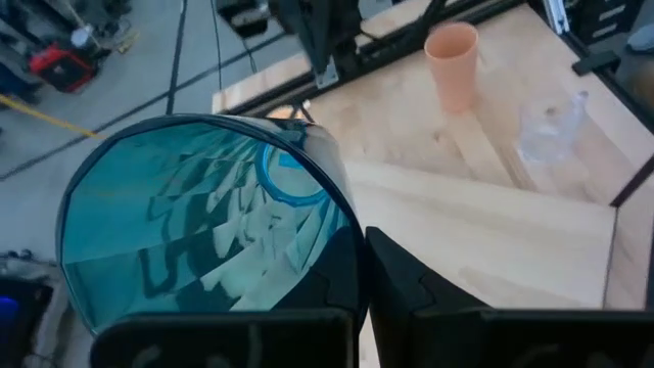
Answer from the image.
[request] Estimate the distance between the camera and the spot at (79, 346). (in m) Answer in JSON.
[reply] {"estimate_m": 1.687}
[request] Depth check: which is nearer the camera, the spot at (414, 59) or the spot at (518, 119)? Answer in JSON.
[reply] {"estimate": "spot at (518, 119)"}
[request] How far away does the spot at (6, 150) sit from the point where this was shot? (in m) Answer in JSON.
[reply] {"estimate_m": 3.335}
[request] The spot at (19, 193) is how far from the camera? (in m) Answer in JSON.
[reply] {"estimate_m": 2.807}
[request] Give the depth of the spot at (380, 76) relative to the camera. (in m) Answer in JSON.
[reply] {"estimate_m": 0.703}
